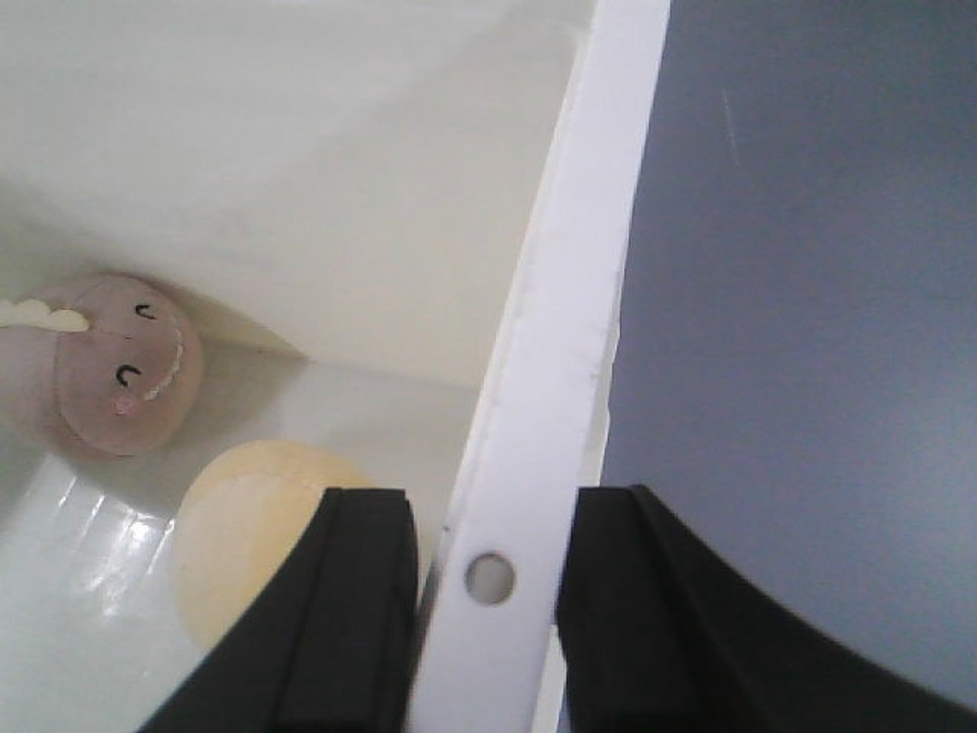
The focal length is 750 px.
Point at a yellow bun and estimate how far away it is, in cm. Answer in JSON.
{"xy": [246, 512], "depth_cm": 29.4}
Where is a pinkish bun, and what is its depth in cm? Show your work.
Position in the image: (103, 393)
Endpoints: (101, 275), (101, 458)
Size in pixels = 458 - 275 = 183 px
Physical size ≈ 8.2 cm
Depth = focal length * physical size / size in pixels = 750 * 8.2 / 183 = 33.6 cm
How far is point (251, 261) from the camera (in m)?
0.314
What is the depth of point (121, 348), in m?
0.343
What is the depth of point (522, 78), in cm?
17.3
